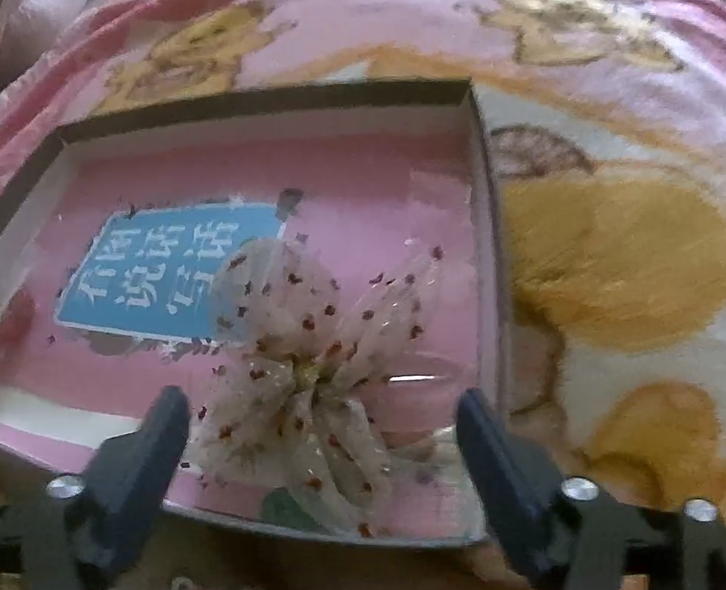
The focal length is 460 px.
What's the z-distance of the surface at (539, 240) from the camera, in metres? approx. 0.208 metres
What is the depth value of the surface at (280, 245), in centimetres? approx. 16.4 centimetres
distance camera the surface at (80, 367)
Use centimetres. approx. 19.1 centimetres
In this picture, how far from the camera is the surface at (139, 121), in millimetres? approx. 271 millimetres
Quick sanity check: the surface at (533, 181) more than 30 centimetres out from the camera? no
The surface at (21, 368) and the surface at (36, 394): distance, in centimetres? approx. 2.4 centimetres
